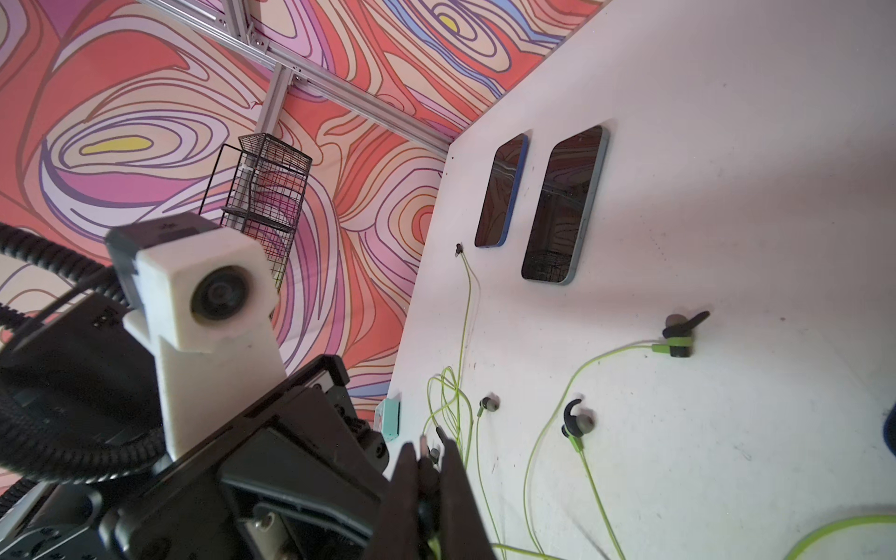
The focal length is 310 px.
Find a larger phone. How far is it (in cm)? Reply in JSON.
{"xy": [577, 156], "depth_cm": 32.4}
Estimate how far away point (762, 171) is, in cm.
18.8
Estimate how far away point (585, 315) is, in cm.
27.3
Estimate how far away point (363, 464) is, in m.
0.113
